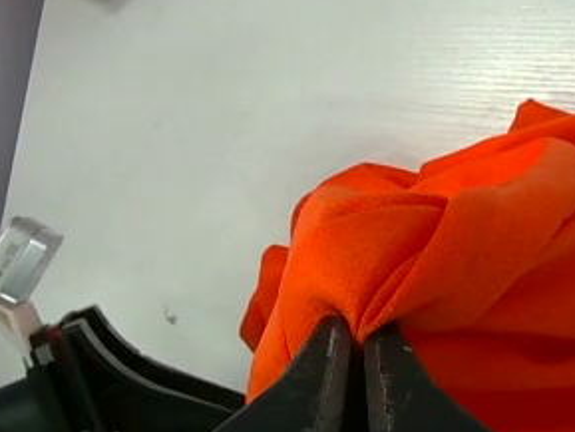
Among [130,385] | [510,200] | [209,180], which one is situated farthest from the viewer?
[209,180]

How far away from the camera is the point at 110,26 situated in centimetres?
73.4

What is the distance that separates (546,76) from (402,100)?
9.8cm

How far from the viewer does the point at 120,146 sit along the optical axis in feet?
2.29

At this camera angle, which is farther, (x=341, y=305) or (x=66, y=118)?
(x=66, y=118)

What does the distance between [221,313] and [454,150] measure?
0.22 meters

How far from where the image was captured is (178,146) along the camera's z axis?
2.114 ft

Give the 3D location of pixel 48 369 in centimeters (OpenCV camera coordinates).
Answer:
(-11.7, 7.6, 39.8)

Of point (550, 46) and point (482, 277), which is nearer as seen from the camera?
point (482, 277)

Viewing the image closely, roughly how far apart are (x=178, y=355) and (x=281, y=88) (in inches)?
8.56

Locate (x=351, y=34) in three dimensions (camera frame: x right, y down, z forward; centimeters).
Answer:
(4.4, -12.4, 53.7)

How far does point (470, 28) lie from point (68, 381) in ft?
1.00

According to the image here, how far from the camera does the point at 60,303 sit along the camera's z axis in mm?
726

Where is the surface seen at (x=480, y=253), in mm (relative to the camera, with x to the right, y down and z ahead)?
(38, 7, 152)

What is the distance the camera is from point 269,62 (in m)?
0.59

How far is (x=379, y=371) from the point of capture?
0.11 metres

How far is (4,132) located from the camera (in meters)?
0.85

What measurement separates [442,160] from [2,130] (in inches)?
21.63

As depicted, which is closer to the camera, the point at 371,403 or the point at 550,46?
the point at 371,403

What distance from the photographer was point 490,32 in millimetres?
462

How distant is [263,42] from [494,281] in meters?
0.47

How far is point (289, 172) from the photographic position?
1.828 feet

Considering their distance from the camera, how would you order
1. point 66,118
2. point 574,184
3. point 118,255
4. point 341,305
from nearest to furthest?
point 341,305 < point 574,184 < point 118,255 < point 66,118
